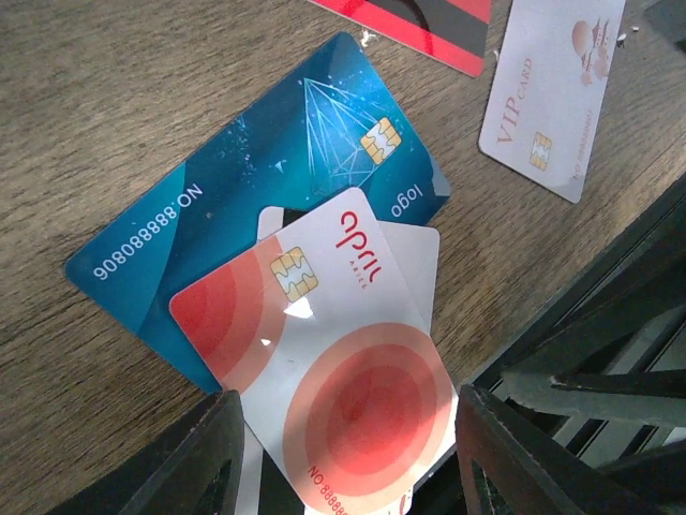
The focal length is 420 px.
If a crop box centered on the red card at pixel 446,29 were slid until it was centered on the blue card at pixel 329,131, would it slide left or right? Answer: Left
Reading this photo right to left, which comes first, the blue card at pixel 329,131 or the red card at pixel 446,29? Answer: The red card
